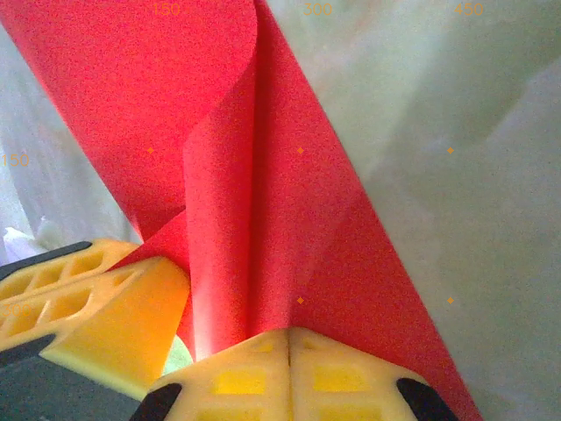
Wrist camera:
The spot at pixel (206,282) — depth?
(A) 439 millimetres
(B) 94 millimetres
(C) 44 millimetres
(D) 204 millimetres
B

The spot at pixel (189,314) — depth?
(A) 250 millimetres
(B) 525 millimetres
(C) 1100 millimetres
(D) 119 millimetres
D

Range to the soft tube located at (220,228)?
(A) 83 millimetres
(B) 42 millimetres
A

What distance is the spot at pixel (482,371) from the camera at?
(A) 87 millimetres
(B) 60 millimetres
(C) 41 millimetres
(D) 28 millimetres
B

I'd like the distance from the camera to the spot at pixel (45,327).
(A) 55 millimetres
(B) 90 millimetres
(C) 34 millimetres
B

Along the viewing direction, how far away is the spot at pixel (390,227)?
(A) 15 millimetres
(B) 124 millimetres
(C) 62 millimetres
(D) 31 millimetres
C

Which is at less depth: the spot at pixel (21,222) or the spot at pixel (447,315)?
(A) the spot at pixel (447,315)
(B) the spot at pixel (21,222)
A

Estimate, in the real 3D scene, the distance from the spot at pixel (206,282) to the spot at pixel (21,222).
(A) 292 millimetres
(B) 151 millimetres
A

